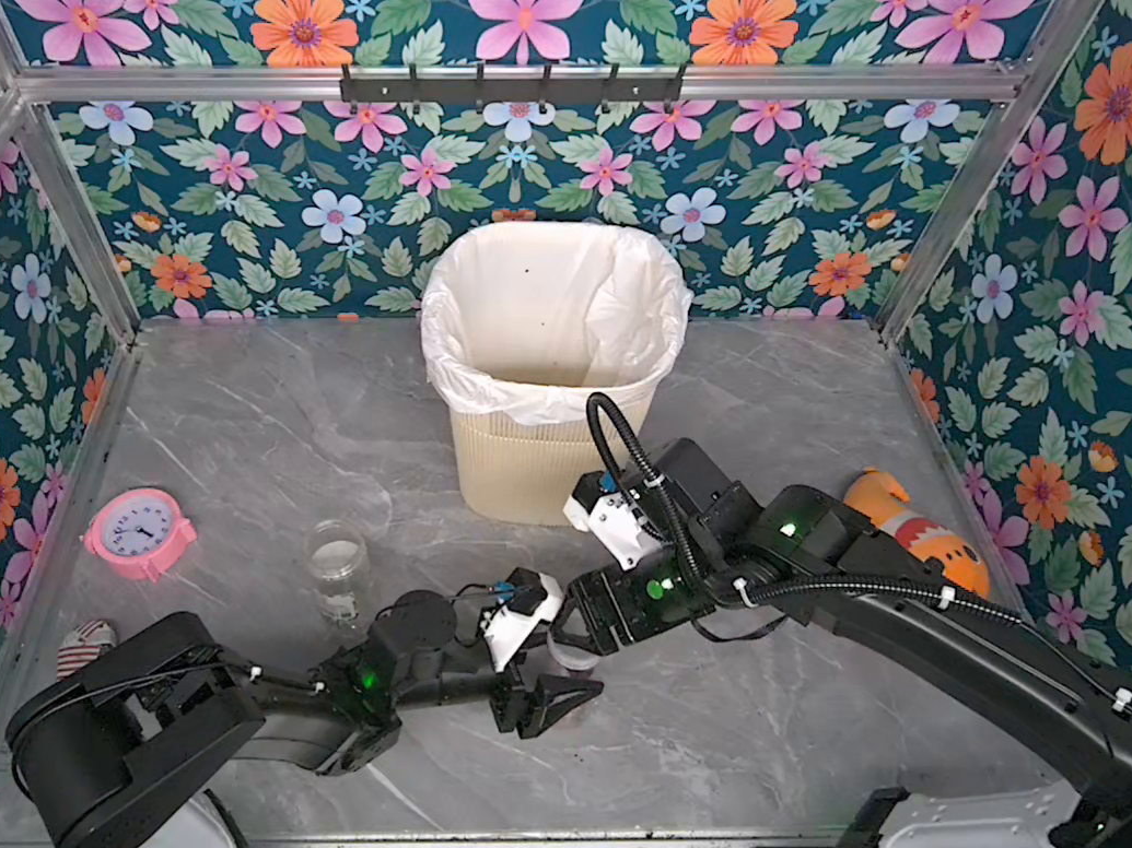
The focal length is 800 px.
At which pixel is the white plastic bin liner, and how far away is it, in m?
(548, 322), 0.984 m
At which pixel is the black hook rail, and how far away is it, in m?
(353, 87), 0.930 m
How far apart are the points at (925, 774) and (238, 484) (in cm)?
84.8
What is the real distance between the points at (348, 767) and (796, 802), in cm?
46.5
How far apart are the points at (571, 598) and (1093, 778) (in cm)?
34.8
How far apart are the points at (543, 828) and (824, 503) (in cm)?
47.0
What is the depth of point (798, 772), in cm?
82.3
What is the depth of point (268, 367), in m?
1.177
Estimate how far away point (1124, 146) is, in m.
0.831
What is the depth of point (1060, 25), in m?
0.884
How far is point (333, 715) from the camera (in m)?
0.607
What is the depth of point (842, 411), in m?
1.129
